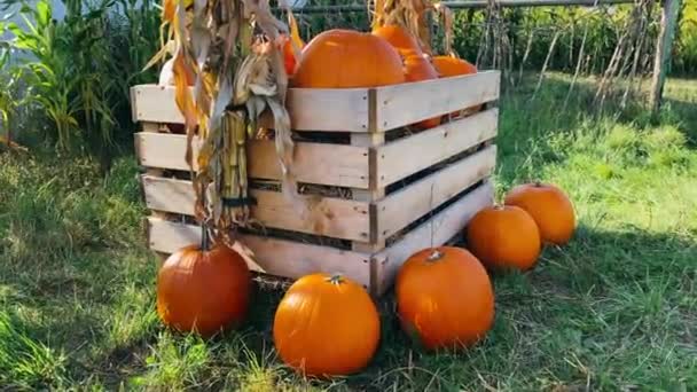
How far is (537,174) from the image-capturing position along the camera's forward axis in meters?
4.20

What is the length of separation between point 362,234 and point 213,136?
575 millimetres

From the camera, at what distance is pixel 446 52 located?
11.2 feet

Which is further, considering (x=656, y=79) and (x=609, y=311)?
(x=656, y=79)

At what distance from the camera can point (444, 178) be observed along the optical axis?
2.71 meters

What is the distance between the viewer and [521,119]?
5.36 meters

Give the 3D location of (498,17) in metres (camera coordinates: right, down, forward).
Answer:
(1.27, -1.51, 5.78)

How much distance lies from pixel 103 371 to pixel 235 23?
3.92 feet

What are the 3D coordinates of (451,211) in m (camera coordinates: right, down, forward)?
(0.42, 0.06, 2.81)

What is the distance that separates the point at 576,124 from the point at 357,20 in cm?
263

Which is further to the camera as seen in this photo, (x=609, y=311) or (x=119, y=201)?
(x=119, y=201)

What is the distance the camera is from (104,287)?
2.78 meters

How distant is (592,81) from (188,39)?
5697 mm

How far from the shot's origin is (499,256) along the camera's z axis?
276 centimetres

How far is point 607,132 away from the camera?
4.89 meters

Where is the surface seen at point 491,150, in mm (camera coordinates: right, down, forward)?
(668, -212, 3191)

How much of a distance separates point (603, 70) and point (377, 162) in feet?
18.7

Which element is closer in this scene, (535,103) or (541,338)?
(541,338)

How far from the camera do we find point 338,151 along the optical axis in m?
2.16

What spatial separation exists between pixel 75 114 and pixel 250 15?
234 centimetres

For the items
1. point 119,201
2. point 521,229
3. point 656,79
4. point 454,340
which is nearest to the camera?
point 454,340

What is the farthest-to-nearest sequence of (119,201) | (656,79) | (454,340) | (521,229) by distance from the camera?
1. (656,79)
2. (119,201)
3. (521,229)
4. (454,340)

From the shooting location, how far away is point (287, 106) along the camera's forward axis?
7.31ft
